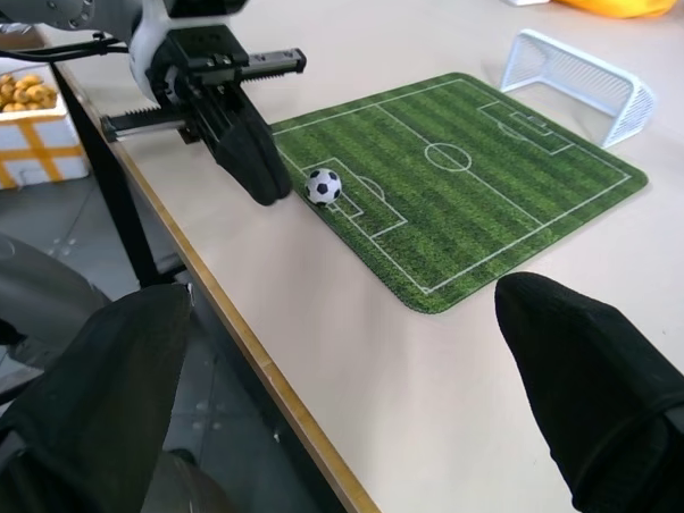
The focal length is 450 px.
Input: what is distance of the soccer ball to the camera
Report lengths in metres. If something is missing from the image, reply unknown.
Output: 0.28 m
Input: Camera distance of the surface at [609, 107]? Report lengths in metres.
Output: 0.40 m
